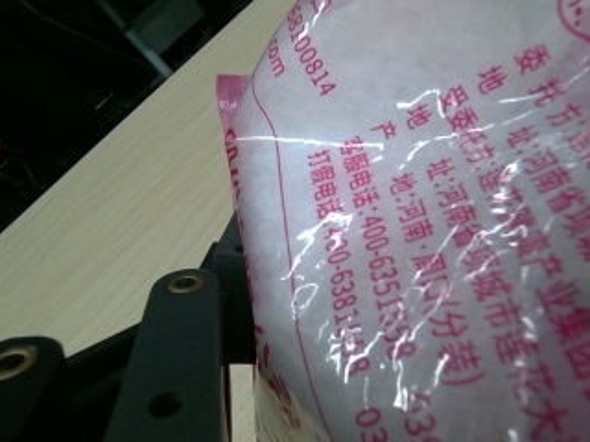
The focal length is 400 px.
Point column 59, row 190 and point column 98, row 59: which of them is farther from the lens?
Point column 98, row 59
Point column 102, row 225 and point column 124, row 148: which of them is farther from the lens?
Point column 124, row 148
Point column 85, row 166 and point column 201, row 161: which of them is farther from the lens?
Point column 85, row 166
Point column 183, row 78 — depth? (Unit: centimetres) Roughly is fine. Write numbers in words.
Forty-five centimetres
